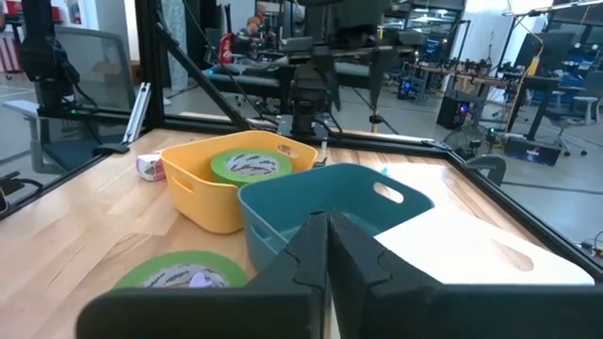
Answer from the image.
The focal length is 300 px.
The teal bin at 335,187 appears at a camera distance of 17.3 in.
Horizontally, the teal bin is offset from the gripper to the right.
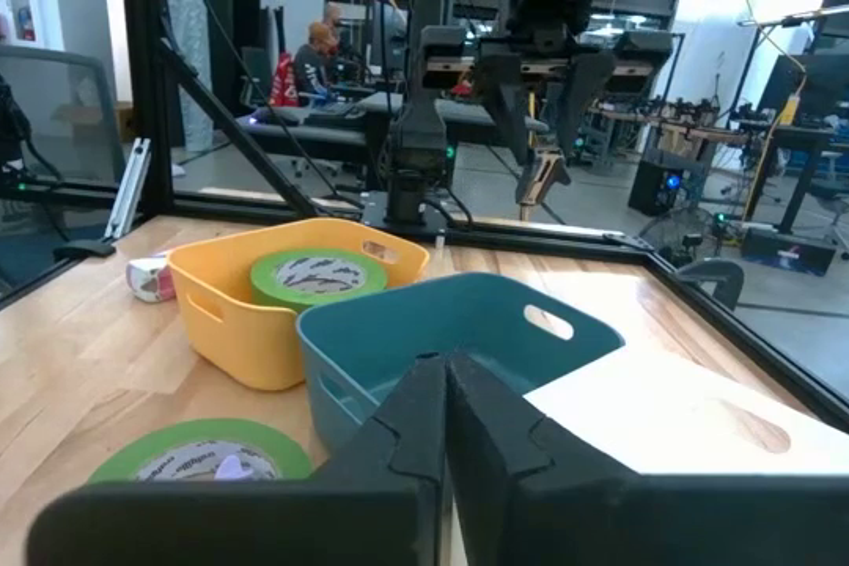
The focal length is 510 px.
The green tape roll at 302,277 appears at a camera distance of 17.1 in.
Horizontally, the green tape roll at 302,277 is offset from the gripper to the left.
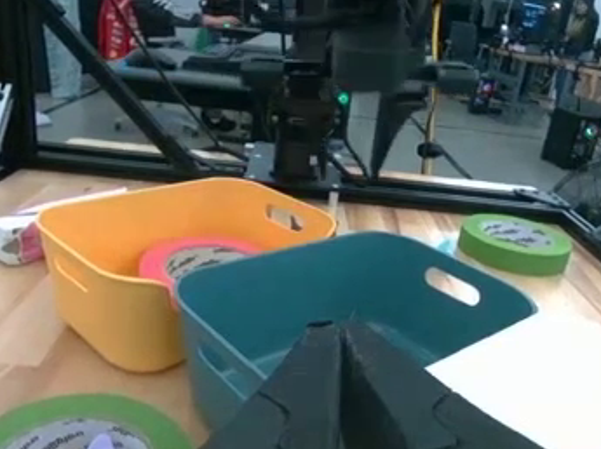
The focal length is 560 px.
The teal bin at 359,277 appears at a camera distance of 17.3 in.
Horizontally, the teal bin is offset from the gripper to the right.
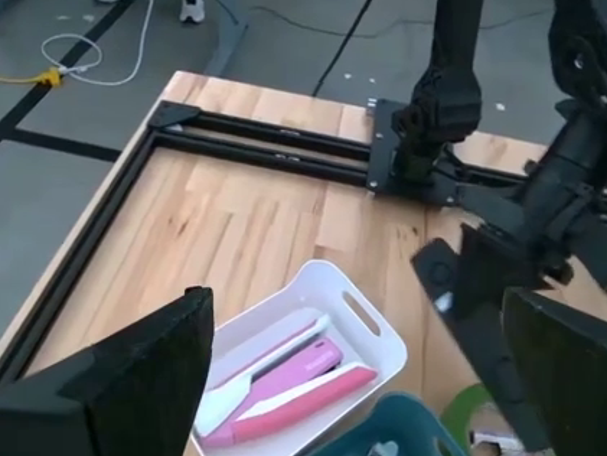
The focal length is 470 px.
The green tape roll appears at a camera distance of 18.4 in.
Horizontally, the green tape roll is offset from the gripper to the right.
